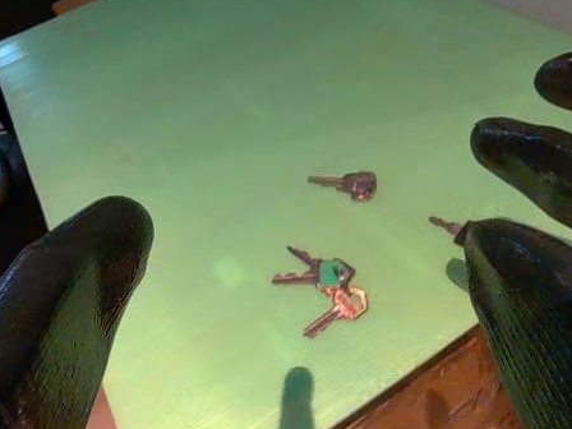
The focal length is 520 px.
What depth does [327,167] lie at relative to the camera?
1.332 feet

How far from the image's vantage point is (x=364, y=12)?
536 mm

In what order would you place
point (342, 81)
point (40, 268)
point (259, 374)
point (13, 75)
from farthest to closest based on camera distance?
point (13, 75), point (342, 81), point (259, 374), point (40, 268)

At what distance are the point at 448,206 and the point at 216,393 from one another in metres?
0.196

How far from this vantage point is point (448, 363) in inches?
13.45

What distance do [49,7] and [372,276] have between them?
87.7cm

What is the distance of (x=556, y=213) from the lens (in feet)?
0.522

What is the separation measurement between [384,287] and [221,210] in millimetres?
137

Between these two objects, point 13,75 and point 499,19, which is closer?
point 499,19

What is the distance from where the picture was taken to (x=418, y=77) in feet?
1.495

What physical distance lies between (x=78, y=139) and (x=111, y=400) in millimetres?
266

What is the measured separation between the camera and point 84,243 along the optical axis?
0.263 ft

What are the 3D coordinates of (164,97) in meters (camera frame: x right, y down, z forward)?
(-0.120, -0.115, 0.507)

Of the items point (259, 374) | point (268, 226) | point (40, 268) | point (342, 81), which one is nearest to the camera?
point (40, 268)

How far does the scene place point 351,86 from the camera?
0.464 m

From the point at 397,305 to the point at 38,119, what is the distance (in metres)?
0.406

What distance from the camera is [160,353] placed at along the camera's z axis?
33.2 centimetres

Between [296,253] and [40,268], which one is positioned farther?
[296,253]

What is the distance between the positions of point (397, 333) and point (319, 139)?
0.177 metres

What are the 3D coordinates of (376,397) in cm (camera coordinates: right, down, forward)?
(5.0, 10.2, 29.8)

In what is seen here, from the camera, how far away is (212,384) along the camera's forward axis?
0.314 metres

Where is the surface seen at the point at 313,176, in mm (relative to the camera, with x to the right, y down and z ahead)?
(21, -28, 399)

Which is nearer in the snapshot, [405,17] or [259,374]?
[259,374]
